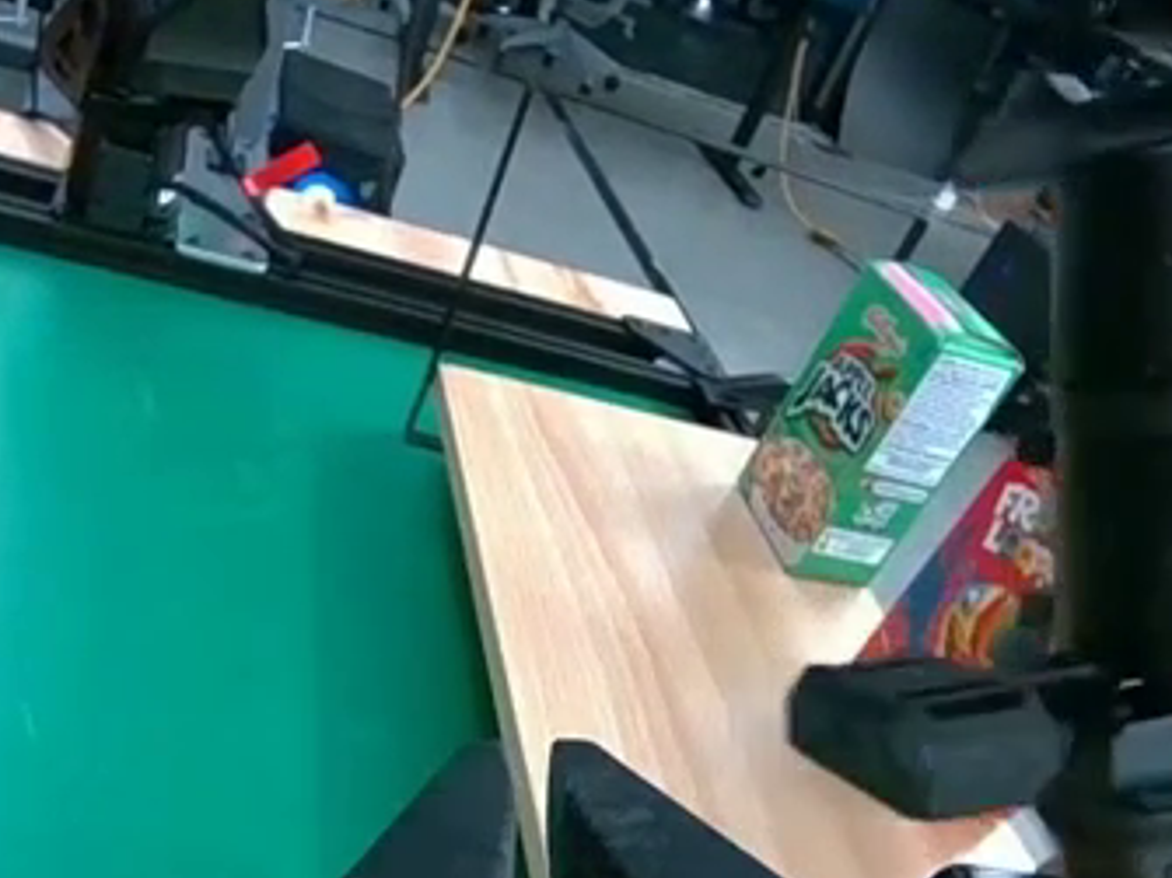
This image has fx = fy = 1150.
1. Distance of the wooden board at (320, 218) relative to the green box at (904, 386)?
41.3 cm
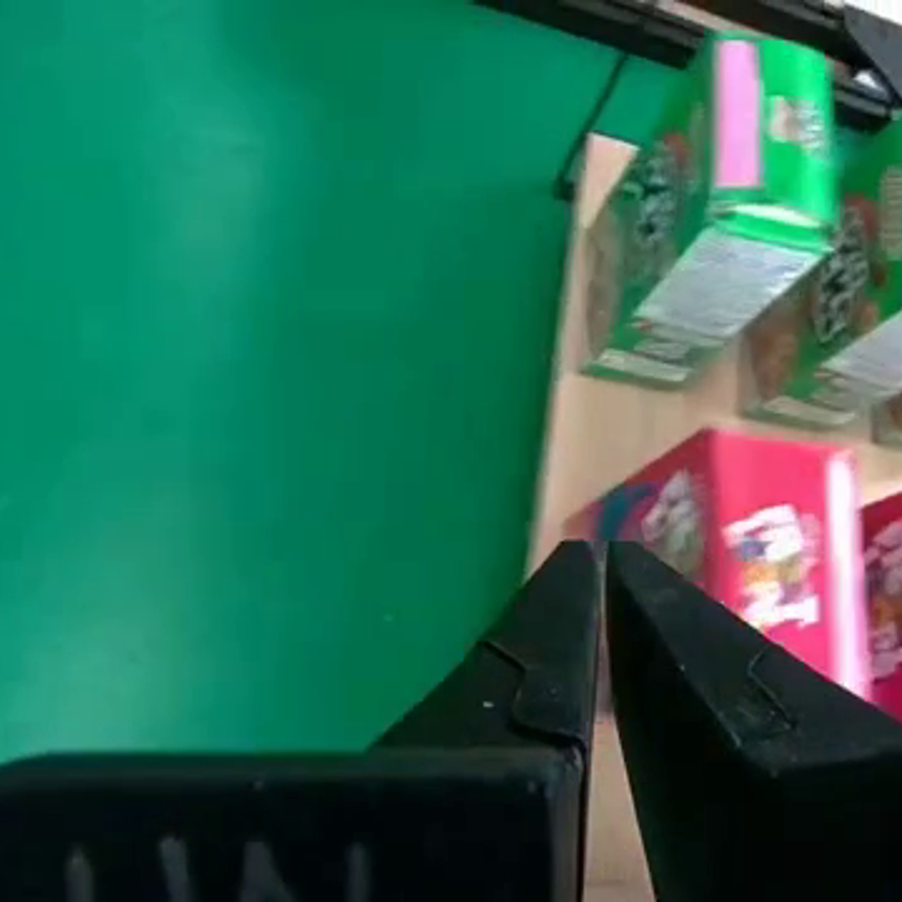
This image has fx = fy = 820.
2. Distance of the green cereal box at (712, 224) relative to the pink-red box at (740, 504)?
8.1 cm
